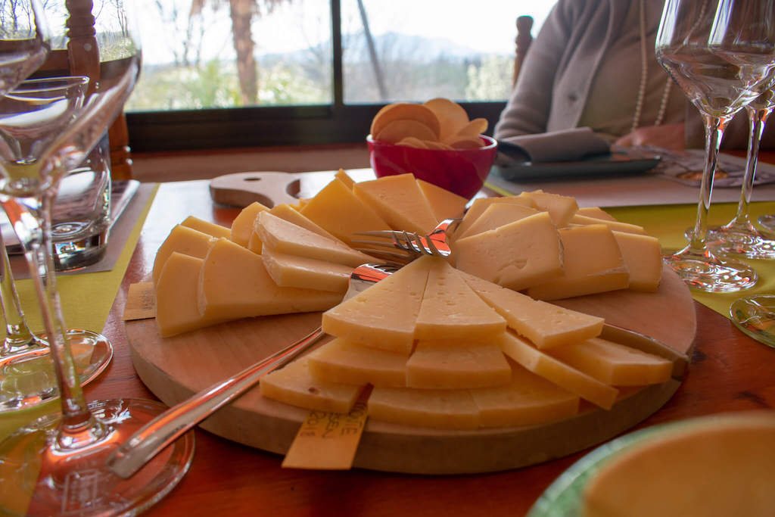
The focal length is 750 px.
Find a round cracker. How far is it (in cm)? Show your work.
Position in the image: (405, 115)
Edge pixels: (375, 116), (438, 119)
Apparent size = √((438 − 375)² + (119 − 116)²) = 63 px
Actual size ≈ 5.8 cm
Distance from the camera = focal length × actual size ÷ apparent size = 750 × 5.8 ÷ 63 = 69.0 cm
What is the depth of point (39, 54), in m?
0.298
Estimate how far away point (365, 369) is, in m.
0.337
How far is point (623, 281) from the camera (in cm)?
45.1
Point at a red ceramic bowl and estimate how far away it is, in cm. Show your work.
Position in the image: (436, 164)
Edge pixels: (368, 157), (488, 169)
Apparent size = √((488 − 368)² + (169 − 157)²) = 121 px
Actual size ≈ 10.6 cm
Distance from the camera = focal length × actual size ÷ apparent size = 750 × 10.6 ÷ 121 = 65.7 cm
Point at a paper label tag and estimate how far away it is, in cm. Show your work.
Position in the image: (328, 440)
Edge pixels: (284, 466), (365, 414)
Apparent size = √((365 − 284)² + (466 − 414)²) = 96 px
Actual size ≈ 4.0 cm
Distance from the camera = focal length × actual size ÷ apparent size = 750 × 4.0 ÷ 96 = 31.2 cm
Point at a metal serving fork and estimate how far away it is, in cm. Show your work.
Position in the image: (222, 391)
Edge pixels: (112, 471), (396, 268)
Apparent size = √((396 − 112)² + (471 − 268)²) = 349 px
Actual size ≈ 14.7 cm
Distance from the camera = focal length × actual size ÷ apparent size = 750 × 14.7 ÷ 349 = 31.6 cm
